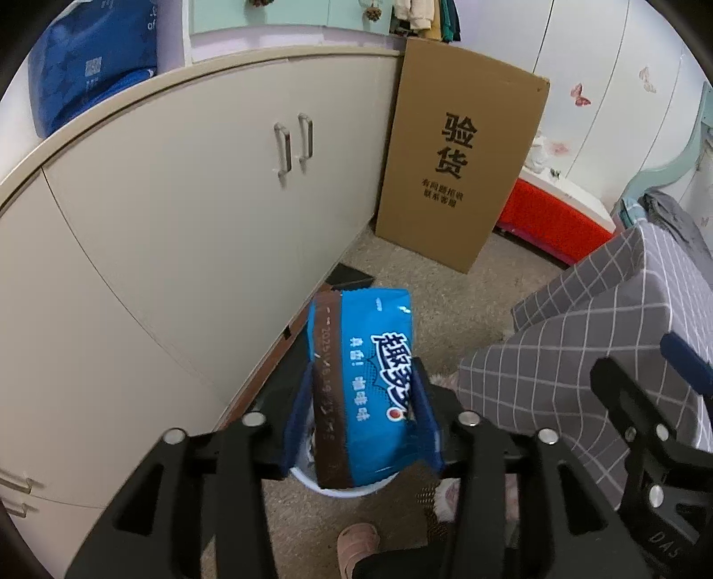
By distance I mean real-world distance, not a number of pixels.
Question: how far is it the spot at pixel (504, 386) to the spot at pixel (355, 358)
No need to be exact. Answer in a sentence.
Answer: The direct distance between the spot at pixel (504, 386) and the spot at pixel (355, 358) works out to 29 cm.

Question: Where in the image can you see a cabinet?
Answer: (200, 214)

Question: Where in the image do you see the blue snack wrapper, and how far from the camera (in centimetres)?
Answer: (365, 388), 10 cm

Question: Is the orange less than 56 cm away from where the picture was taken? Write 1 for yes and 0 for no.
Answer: I don't see the orange anywhere in the frame.

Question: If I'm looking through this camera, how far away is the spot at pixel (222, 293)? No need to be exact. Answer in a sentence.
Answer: Relative to the camera, the spot at pixel (222, 293) sits at a depth of 45 cm.

